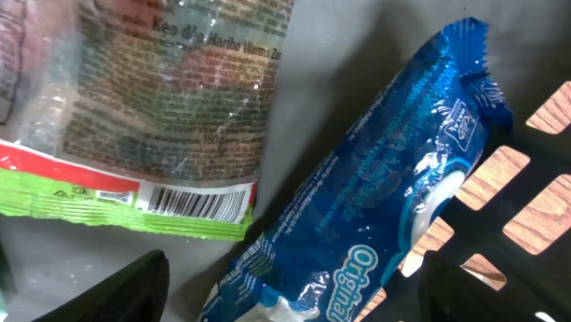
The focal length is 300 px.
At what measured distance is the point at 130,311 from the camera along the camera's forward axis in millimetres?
75

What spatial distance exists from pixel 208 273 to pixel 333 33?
0.12 m

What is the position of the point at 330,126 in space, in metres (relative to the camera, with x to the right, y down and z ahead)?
(0.018, -0.013, 0.118)

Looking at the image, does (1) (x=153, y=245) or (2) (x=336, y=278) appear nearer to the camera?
(2) (x=336, y=278)

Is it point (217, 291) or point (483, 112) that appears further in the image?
point (217, 291)

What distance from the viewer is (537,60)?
0.351 ft

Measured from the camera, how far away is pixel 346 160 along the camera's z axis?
0.09 meters

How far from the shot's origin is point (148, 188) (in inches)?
3.61

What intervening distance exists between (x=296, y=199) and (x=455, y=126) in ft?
0.18

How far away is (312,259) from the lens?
10.0cm

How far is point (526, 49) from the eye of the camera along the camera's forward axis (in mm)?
107

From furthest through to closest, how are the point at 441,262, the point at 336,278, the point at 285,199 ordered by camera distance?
the point at 285,199 > the point at 336,278 > the point at 441,262

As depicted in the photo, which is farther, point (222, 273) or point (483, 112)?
point (222, 273)

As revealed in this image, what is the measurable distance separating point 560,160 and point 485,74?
3.6 centimetres

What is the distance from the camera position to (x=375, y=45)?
4.29 inches

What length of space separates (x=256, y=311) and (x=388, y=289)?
4.9 cm

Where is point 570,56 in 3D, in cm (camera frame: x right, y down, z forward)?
(10.0, -3.7, 10.4)

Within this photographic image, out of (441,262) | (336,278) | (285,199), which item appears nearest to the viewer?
(441,262)

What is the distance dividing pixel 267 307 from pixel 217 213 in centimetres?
3.9

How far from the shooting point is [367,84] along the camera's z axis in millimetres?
114

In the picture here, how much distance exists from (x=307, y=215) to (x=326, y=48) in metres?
0.06

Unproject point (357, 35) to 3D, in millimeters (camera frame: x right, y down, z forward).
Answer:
(26, -45, 107)

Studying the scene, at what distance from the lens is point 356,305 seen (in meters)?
0.10
